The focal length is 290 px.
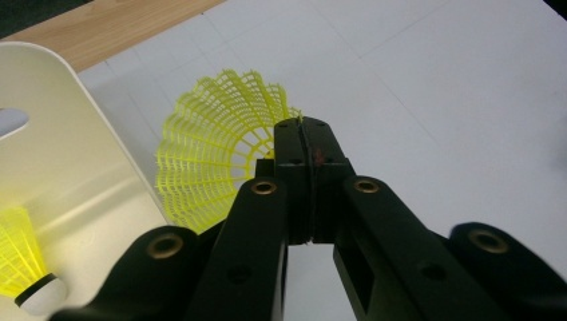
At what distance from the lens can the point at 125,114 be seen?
0.964ft

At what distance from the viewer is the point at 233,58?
32.5cm

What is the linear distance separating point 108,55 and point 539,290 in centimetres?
39.0

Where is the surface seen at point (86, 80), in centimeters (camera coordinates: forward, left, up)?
(30.0, 20.6, 8.3)

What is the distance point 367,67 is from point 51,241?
35.9 centimetres

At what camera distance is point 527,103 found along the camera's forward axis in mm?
344

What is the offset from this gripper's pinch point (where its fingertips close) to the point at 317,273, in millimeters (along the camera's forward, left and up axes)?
(160, -27, -109)

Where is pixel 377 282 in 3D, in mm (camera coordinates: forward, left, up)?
(62, -20, -26)

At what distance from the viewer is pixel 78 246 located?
250mm

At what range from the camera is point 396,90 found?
33.3 cm

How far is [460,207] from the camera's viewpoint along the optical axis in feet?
0.981

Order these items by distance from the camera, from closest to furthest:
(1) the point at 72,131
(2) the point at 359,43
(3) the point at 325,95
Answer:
(1) the point at 72,131 < (3) the point at 325,95 < (2) the point at 359,43

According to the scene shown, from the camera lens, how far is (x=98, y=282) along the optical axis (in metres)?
0.244

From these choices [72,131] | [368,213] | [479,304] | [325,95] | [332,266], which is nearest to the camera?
[479,304]

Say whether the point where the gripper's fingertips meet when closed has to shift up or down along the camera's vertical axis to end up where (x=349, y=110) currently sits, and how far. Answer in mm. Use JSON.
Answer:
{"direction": "up", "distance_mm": 51}

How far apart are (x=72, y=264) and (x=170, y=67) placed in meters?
0.209

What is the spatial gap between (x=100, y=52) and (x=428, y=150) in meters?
0.379

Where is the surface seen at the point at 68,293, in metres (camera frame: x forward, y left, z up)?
(0.239, 0.179, -0.110)

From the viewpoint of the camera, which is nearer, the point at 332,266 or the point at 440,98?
the point at 332,266

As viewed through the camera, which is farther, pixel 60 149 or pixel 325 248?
pixel 325 248

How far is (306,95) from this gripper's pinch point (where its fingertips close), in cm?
22.4

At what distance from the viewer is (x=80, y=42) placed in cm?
32.4

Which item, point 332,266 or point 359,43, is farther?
point 359,43

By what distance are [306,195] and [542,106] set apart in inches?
15.86

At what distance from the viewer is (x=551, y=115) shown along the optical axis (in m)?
0.342

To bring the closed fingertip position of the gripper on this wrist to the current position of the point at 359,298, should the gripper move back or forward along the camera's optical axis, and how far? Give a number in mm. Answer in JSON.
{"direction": "back", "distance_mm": 35}

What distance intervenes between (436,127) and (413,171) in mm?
62
